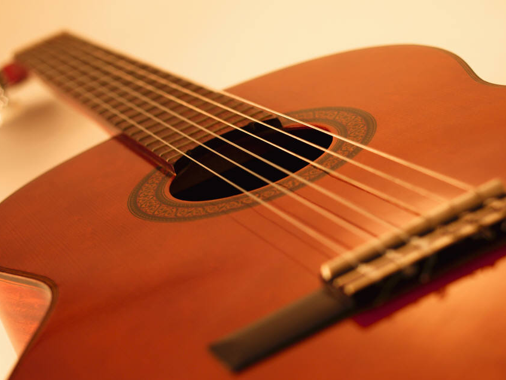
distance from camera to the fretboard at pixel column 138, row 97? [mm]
842 mm
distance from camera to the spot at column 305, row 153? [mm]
765 mm
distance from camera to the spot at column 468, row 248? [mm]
506 mm
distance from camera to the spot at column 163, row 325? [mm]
530 mm
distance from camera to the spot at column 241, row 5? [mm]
1251 mm
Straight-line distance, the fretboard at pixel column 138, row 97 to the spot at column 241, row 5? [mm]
460 mm
